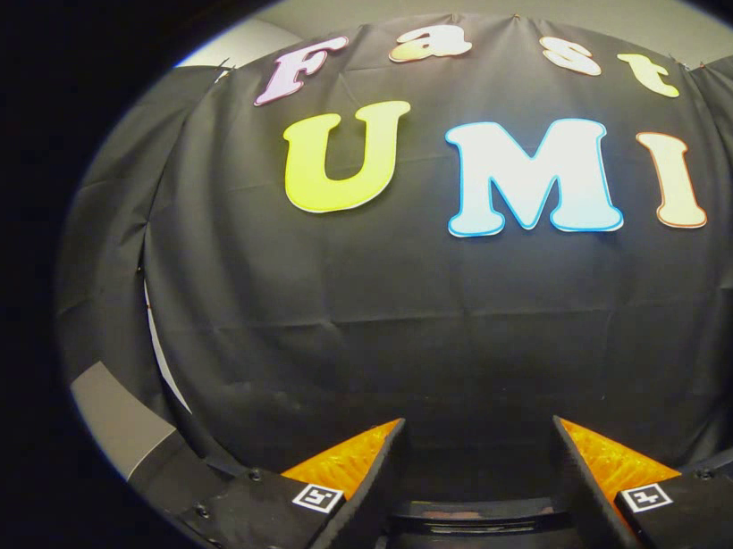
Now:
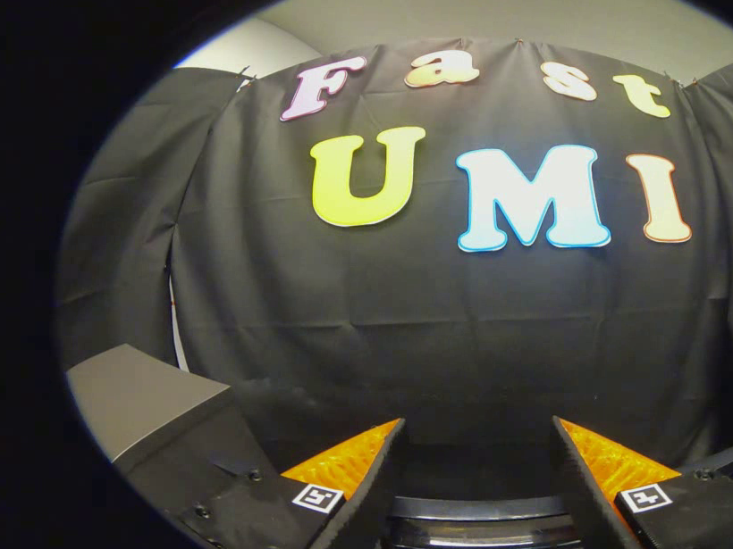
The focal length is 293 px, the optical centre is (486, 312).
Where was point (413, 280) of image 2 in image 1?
[398, 271]
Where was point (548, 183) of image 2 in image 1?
[551, 159]
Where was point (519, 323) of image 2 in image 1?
[519, 318]
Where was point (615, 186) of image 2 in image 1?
[624, 165]
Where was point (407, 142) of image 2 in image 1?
[389, 117]
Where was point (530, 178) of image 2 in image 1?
[531, 154]
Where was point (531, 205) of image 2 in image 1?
[532, 184]
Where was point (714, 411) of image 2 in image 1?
[722, 408]
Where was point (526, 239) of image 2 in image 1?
[527, 222]
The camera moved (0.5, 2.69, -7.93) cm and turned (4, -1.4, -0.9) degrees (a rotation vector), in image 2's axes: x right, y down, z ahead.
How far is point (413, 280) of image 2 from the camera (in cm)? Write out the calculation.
Match in image 1: (398, 271)
Lens distortion: too large to triangulate
Depth ≈ 65.0 cm
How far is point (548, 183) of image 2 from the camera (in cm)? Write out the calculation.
Match in image 1: (551, 159)
Lens distortion: too large to triangulate
Depth ≈ 61.0 cm
